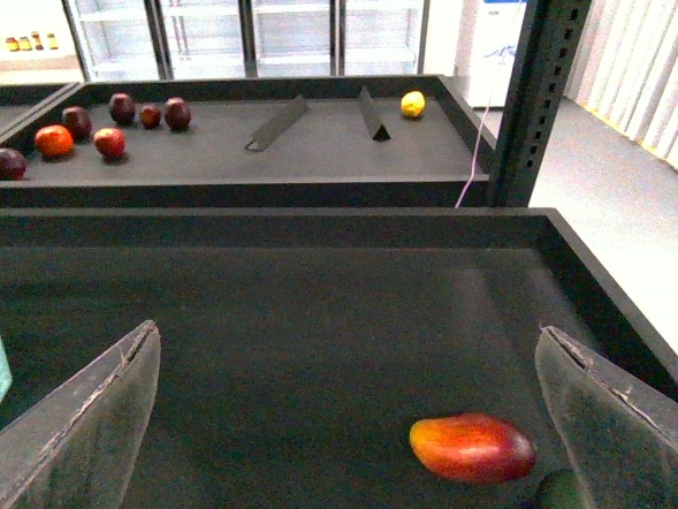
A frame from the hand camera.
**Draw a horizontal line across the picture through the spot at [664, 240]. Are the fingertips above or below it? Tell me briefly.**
The fingertips appear below the spot at [664, 240] in the picture.

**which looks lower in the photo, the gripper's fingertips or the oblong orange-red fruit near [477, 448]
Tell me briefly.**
In the photo, the oblong orange-red fruit near [477, 448] appears lower than the gripper's fingertips.

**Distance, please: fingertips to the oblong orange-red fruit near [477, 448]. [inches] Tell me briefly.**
It's 17.0 inches.

